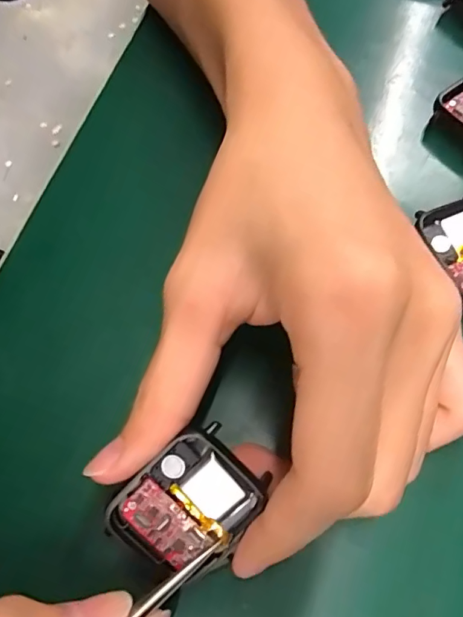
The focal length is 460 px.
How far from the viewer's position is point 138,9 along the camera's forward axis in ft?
4.838

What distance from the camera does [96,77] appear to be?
4.646 ft

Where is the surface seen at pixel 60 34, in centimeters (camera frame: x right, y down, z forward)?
(-49.5, -77.7, 145.2)

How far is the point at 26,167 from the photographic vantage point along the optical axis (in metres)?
1.232

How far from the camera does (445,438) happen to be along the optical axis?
14.2 cm

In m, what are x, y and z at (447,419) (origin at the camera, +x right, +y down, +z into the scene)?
(0.069, 0.037, 0.140)

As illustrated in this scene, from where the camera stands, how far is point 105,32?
1.453 metres

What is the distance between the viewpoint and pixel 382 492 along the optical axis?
0.113 m

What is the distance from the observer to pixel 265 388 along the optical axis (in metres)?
0.171

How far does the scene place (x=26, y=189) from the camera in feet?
4.014

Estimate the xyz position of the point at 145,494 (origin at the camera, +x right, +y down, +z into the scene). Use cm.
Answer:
(-2.6, 5.9, 13.6)

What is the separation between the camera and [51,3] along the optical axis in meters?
1.481

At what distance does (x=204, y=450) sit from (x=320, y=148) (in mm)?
99

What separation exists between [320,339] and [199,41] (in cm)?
15.2
